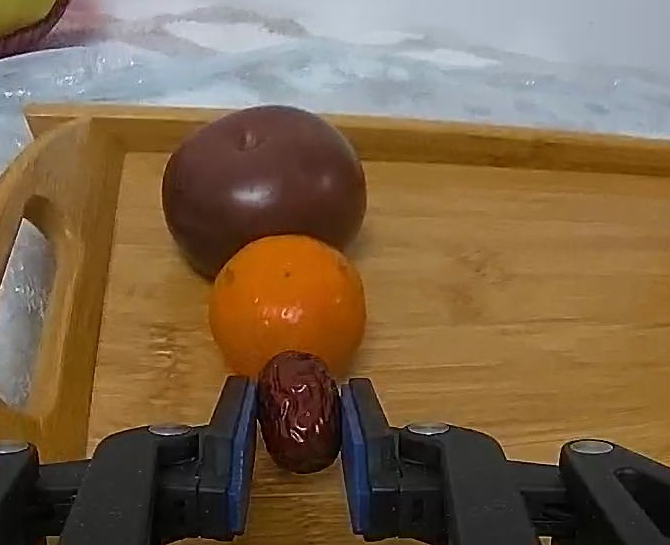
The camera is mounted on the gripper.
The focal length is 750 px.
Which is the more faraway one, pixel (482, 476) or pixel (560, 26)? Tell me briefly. Probably pixel (560, 26).
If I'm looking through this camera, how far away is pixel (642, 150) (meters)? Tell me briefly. About 0.349 m.
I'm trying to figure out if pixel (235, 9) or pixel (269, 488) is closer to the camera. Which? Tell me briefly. It looks like pixel (269, 488) is nearer.
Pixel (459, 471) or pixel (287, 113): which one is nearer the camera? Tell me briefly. Pixel (459, 471) is in front.
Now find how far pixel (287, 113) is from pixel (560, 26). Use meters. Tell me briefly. 0.513 m
